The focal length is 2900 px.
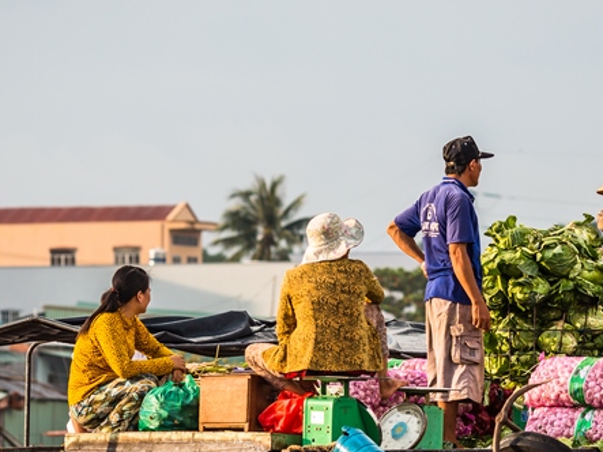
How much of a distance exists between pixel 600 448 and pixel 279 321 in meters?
2.24

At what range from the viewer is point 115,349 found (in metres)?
15.2

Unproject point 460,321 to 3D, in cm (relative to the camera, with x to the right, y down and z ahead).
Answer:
(92, 55, 1666)

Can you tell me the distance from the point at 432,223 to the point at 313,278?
226cm

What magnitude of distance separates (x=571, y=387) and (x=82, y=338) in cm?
285

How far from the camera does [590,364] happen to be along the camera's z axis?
16455 millimetres

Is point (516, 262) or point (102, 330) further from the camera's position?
point (516, 262)

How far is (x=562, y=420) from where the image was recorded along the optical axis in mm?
16546

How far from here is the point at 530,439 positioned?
1282 centimetres

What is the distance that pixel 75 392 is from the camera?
15.5m

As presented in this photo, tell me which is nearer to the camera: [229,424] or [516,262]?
[229,424]

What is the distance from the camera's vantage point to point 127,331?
15.4 m

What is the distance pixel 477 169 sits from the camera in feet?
56.1

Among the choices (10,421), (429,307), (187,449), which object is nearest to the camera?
(187,449)

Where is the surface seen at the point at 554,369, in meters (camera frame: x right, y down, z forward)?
(1.46, 0.83, 16.68)

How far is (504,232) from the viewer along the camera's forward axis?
18.7 metres

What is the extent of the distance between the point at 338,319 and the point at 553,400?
7.99ft

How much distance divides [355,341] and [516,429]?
106cm

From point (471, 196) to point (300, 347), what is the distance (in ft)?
8.55

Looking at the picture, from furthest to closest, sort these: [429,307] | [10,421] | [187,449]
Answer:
1. [10,421]
2. [429,307]
3. [187,449]

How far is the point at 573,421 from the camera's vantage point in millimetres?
16466

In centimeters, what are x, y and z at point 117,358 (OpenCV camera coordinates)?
(-96, 69, 1515)

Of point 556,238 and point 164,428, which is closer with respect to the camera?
point 164,428
